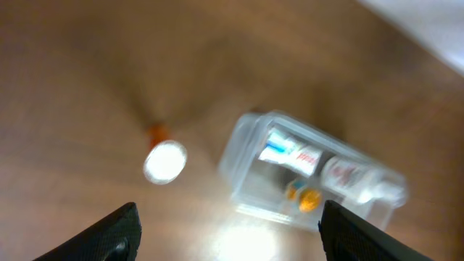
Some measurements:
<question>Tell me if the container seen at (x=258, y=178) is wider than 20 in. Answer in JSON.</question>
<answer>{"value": false}</answer>
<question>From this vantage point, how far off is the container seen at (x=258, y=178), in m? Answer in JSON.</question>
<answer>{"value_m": 0.420}</answer>
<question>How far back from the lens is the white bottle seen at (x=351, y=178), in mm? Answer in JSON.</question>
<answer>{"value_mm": 397}</answer>
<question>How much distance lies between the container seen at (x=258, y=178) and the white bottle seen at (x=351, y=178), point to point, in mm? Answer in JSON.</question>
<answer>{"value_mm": 158}</answer>
